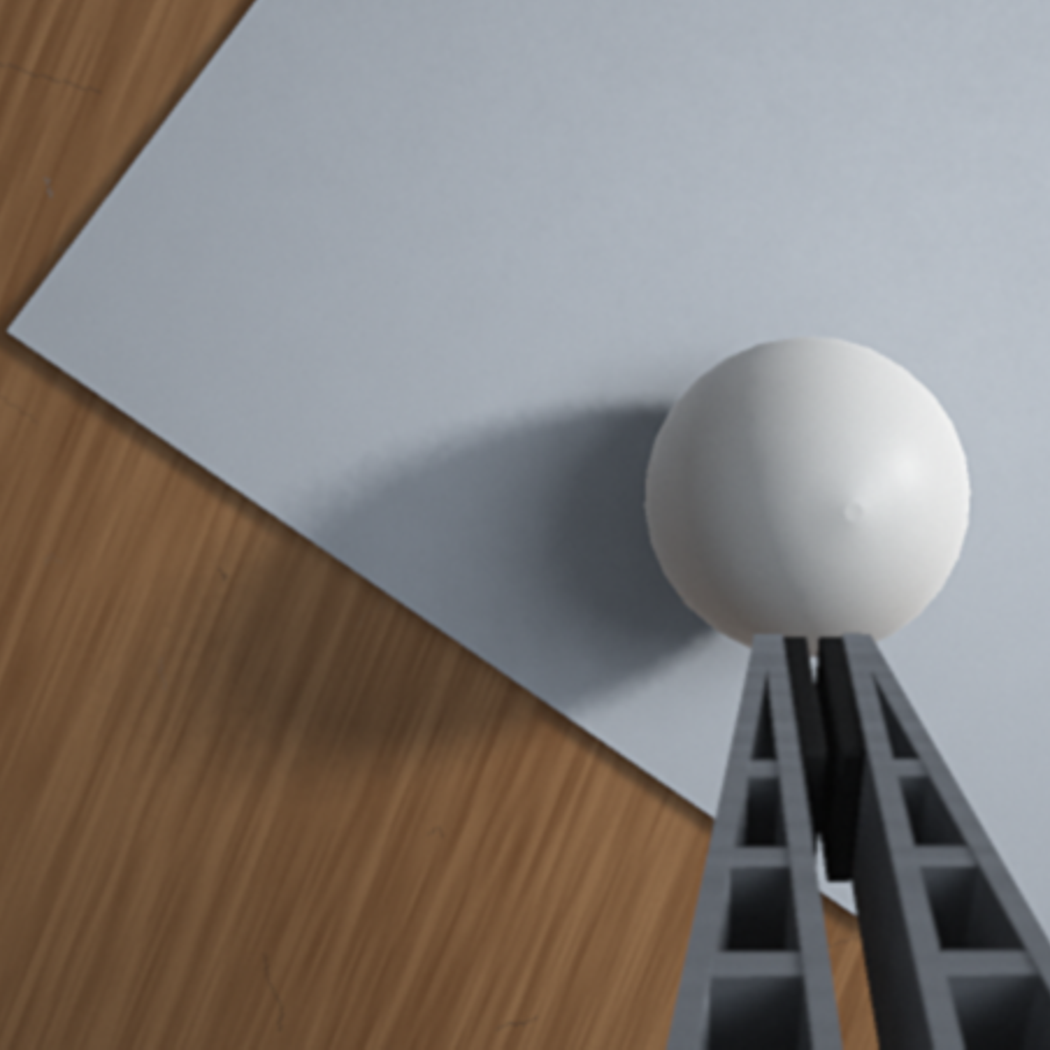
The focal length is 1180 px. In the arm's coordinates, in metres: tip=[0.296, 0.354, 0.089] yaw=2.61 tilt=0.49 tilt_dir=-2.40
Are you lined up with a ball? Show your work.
Ball: pixel (807, 493)
Where the gripper would land: (716, 616)
Error right in the picture ≈ 0.009 m
Error up in the picture ≈ 0.018 m
Picture right, in the arm's axes = (cos(yaw), sin(yaw)) = (cos(2.61), sin(2.61)) = (-0.862, 0.507)
Picture up, in the arm's axes = (-sin(yaw), cos(yaw)) = (-0.507, -0.862)
Move = error right × picture right + error up × picture up = 0.009 × (-0.862, 0.507) + 0.018 × (-0.507, -0.862) = (-0.017, -0.011) m
Target = tip + move = (0.296, 0.354) + (-0.017, -0.011) = (0.279, 0.343) m
Distance to move = √((-0.017)² + (-0.011)²) = 0.02025 m
Lined up (within 0.02 m)? 0.02025 ≥ 0.02, so no
